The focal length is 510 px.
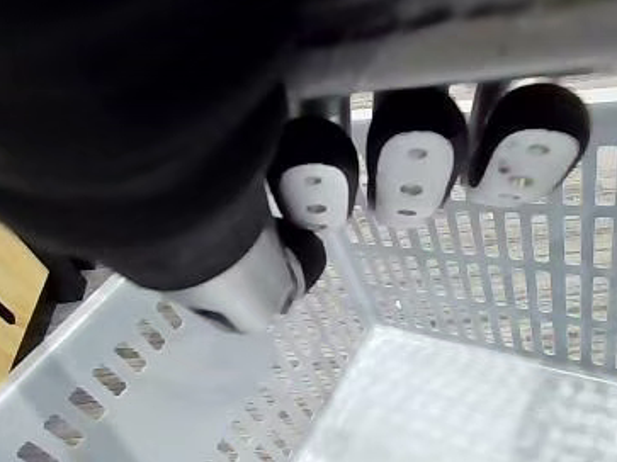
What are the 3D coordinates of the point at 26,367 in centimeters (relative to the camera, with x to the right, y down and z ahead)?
(-11.7, 5.7, 21.2)

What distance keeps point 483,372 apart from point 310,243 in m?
0.27

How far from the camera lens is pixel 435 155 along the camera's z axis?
93 mm

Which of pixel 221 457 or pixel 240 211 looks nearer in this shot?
pixel 240 211

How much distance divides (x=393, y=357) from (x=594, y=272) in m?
0.15

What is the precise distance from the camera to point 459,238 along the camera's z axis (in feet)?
1.00

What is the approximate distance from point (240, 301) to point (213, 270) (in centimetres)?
1.4

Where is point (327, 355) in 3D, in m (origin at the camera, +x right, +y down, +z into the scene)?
(0.014, 0.087, 0.354)

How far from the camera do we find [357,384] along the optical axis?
14.32 inches

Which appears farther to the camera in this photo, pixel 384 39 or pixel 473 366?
pixel 473 366

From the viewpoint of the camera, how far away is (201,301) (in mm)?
90

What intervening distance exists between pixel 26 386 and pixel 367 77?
20.4 cm

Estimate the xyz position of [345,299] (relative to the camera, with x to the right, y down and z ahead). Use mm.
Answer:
(28, 49, 367)

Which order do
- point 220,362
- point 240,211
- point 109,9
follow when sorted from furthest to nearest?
point 220,362
point 240,211
point 109,9

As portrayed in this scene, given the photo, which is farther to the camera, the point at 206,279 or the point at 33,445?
the point at 33,445

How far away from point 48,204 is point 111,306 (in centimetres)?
18.5

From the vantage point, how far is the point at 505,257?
294 mm

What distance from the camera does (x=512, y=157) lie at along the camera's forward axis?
0.10 m

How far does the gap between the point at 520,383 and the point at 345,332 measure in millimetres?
120

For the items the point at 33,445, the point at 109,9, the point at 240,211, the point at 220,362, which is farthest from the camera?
the point at 220,362

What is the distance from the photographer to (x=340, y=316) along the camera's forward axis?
36.2cm

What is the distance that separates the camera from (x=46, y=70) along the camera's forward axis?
0.05 metres

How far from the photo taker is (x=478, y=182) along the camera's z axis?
10.6 cm
